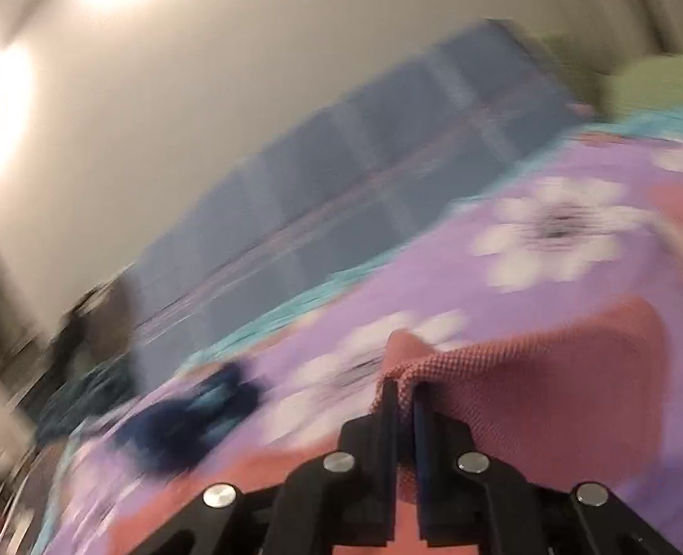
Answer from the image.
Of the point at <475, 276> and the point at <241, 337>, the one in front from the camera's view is the point at <475, 276>.
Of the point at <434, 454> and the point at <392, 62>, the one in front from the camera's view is the point at <434, 454>.
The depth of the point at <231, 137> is 123.0 centimetres.
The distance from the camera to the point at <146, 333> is 109.7 centimetres.
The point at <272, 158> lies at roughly 108.8 centimetres from the camera.
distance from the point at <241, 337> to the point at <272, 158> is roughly 51.8 centimetres
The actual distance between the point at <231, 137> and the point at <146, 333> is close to 69.9 centimetres.
